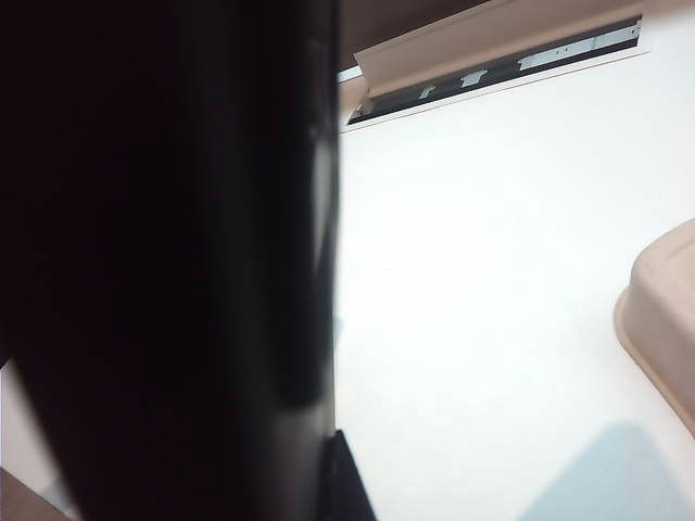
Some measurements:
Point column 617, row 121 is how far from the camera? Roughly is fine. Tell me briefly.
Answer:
Measured from the camera, point column 617, row 121 is 17 inches away.
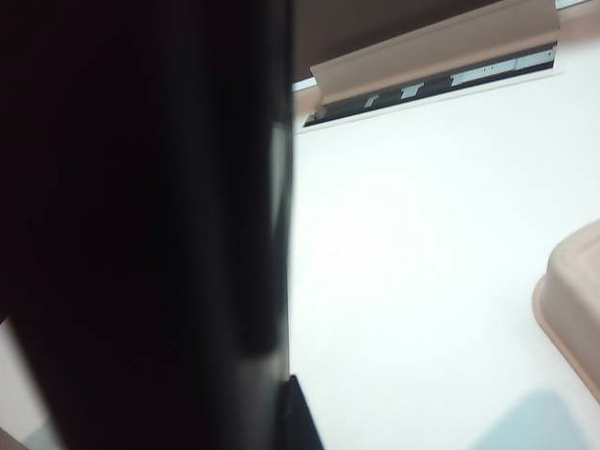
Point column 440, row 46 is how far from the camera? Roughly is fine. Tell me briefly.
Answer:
Measured from the camera, point column 440, row 46 is 24 inches away.
